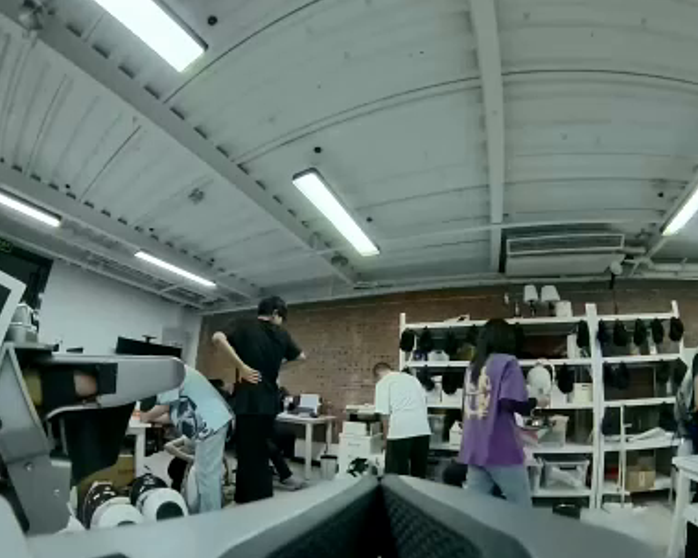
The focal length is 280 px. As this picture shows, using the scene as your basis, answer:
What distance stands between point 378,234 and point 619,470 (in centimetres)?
357.4

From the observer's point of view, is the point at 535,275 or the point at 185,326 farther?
the point at 185,326

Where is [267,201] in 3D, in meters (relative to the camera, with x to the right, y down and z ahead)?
(-0.790, -0.767, 2.746)

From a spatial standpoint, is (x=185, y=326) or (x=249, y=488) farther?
(x=185, y=326)

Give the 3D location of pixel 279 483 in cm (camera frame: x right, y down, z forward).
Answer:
(-83.9, 220.5, 252.7)

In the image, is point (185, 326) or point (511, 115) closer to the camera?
point (511, 115)

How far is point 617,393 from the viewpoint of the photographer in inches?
78.11

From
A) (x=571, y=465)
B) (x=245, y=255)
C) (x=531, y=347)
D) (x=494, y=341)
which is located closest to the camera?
(x=494, y=341)

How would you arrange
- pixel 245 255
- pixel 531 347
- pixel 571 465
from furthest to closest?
pixel 245 255
pixel 531 347
pixel 571 465

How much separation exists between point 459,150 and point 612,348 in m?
2.393

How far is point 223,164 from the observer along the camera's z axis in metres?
2.299

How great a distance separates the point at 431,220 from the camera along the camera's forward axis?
116.36 inches

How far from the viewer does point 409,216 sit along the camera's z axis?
2.950 m

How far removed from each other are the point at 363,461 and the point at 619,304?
11.544ft

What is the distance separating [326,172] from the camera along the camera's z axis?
2487mm

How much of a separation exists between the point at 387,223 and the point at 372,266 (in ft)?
3.225

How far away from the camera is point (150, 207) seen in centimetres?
295.2

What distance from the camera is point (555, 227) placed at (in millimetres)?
2520

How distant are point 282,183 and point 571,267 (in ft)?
10.799

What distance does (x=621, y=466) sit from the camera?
143.8cm

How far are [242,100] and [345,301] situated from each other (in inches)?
119.16

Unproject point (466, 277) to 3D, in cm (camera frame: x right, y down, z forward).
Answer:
(153.1, -6.0, 347.1)

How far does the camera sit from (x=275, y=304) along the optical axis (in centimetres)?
222.8
